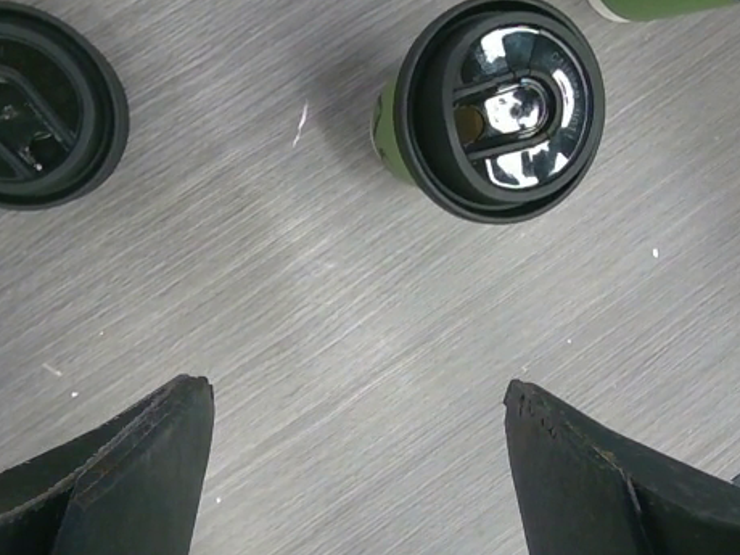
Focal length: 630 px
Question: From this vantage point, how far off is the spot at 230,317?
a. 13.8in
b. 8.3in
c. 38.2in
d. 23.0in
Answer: a

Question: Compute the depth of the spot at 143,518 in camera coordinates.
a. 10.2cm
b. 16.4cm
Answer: a

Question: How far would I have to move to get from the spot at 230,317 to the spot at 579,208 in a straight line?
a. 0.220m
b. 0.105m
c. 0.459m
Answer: a

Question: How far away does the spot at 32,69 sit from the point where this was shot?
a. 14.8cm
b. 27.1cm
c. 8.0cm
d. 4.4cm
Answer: b

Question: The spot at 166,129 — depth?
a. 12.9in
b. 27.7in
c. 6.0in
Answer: a

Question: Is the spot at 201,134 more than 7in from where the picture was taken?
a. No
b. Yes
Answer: b

